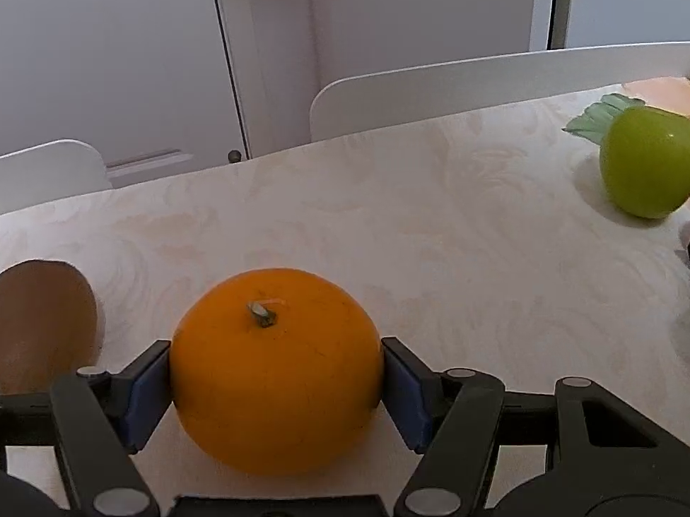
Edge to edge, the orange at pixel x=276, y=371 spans 54 mm.
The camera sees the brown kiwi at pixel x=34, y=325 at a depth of 168 mm.
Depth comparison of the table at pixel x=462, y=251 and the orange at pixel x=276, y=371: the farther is the table.
